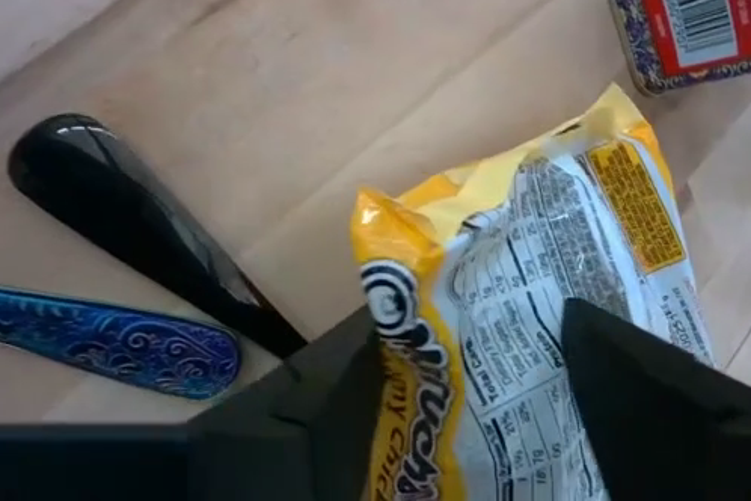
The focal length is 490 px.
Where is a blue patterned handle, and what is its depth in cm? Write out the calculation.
Pixel: (162, 352)
Opposite edges: (82, 369), (97, 304)
Size in the image = √((97 − 82)² + (369 − 304)²) = 67 px
Physical size ≈ 1.4 cm
Depth = focal length × physical size ÷ size in the image = 490 × 1.4 ÷ 67 = 10.2 cm
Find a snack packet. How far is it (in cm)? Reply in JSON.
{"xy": [540, 227], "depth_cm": 11.4}
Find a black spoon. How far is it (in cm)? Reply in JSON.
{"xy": [77, 171], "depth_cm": 9.4}
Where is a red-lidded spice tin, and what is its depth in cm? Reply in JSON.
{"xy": [721, 17], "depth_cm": 14.1}
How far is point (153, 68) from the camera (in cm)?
10.1
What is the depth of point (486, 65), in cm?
14.1
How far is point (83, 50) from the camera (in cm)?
9.5
